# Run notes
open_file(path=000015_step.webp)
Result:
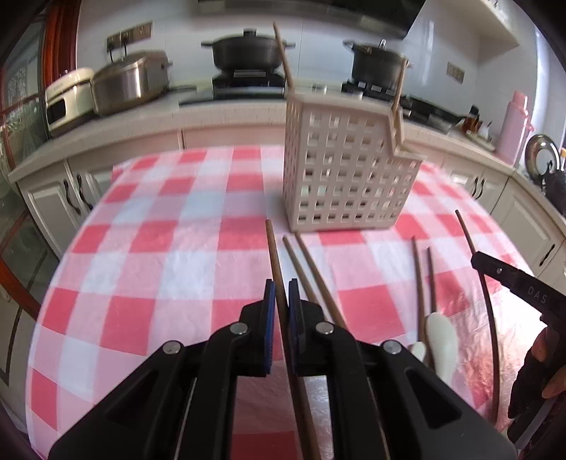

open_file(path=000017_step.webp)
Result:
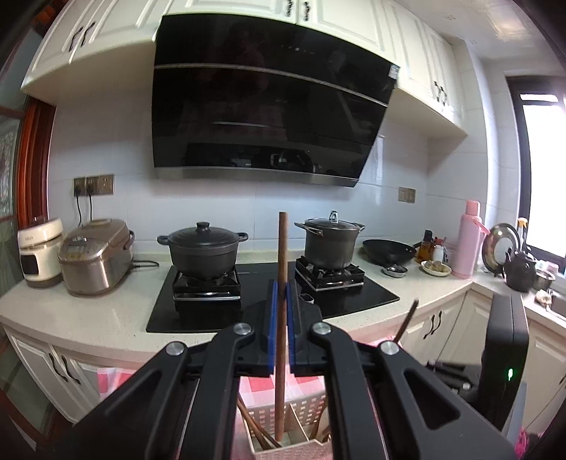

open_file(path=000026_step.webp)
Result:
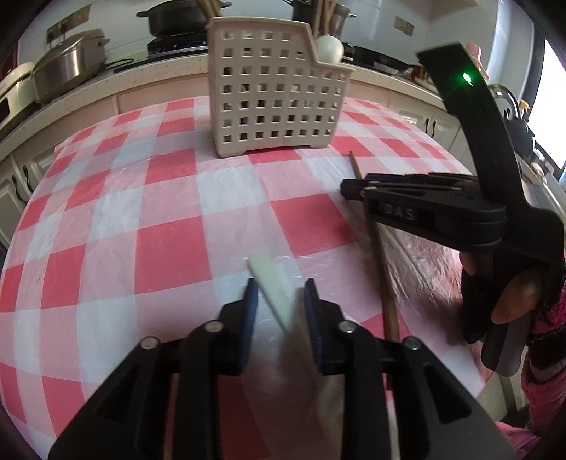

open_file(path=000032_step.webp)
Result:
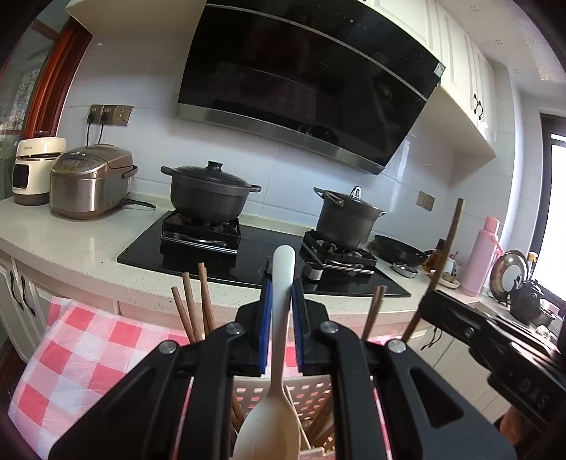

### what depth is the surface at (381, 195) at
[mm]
Approx. 1056 millimetres.

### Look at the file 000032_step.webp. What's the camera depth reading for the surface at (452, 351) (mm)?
Approx. 747 millimetres.

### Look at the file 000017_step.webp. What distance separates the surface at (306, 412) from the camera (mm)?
Approx. 271 millimetres.

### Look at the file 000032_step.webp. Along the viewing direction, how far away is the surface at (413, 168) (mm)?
Approx. 1058 millimetres.

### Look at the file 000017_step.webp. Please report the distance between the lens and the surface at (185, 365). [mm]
Approx. 64 millimetres.

